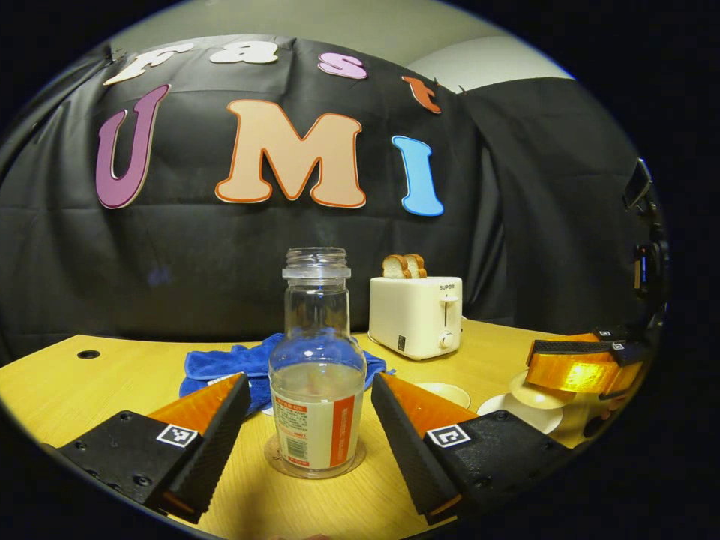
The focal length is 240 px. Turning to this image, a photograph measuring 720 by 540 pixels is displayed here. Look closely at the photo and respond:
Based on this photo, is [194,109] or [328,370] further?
[194,109]

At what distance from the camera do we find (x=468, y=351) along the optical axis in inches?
15.92

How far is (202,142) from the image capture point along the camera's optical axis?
1.177 ft

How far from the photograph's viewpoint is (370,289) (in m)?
0.545

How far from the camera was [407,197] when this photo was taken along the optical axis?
633mm

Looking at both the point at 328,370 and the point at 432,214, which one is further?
the point at 432,214

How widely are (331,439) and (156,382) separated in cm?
28.7

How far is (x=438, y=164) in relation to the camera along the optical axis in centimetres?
71.7

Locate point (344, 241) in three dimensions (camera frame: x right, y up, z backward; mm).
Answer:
(-33, 74, -535)

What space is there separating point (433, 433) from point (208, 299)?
0.459m

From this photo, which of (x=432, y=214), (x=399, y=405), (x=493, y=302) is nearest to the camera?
(x=399, y=405)

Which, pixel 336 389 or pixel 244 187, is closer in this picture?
pixel 336 389

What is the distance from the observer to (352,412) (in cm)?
11.7

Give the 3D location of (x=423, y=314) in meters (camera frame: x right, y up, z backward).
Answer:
(0.105, -0.080, -0.376)

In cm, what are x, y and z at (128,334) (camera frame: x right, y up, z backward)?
(-47.7, -15.9, -31.0)

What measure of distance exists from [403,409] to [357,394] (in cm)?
3.1

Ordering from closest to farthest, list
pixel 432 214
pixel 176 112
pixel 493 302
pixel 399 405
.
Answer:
pixel 399 405 → pixel 176 112 → pixel 432 214 → pixel 493 302

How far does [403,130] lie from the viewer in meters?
0.646

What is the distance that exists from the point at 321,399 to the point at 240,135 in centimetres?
55.6

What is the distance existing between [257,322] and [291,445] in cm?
38.0

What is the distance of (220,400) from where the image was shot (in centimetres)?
9.2

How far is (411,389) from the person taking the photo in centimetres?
12.1

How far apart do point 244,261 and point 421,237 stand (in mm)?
466
